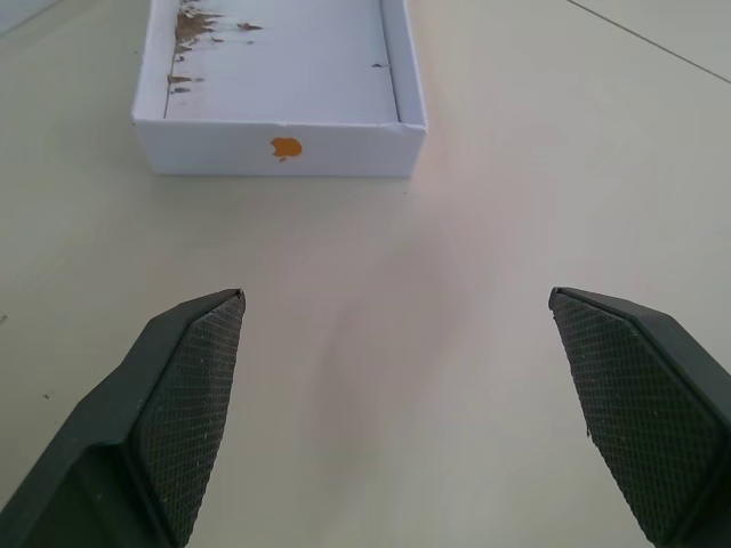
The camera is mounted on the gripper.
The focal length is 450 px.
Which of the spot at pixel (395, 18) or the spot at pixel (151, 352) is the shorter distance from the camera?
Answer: The spot at pixel (151, 352).
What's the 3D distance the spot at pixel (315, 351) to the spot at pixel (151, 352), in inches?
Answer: 3.3 inches.
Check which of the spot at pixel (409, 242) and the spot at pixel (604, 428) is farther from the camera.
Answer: The spot at pixel (409, 242).
